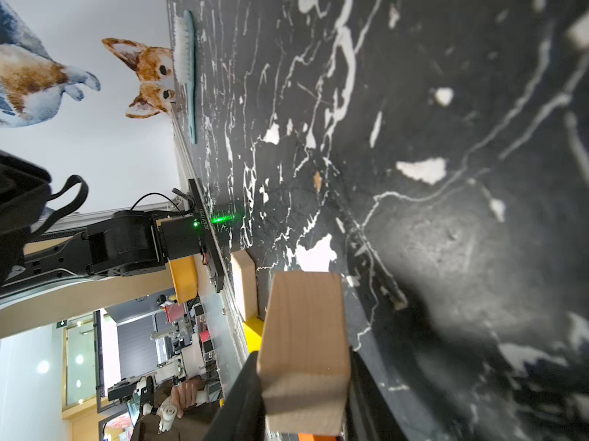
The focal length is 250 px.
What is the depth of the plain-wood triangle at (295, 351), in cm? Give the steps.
Real span ≈ 2.7 cm
Edge pixels: (260, 349), (349, 355)
Apparent span = √((349 - 260)² + (355 - 349)²) = 89 px
Depth = focal length × real span / apparent span = 250 × 2.7 / 89 = 7.6 cm
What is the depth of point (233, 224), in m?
0.269
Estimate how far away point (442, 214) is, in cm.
6.7
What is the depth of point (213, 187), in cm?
32.6
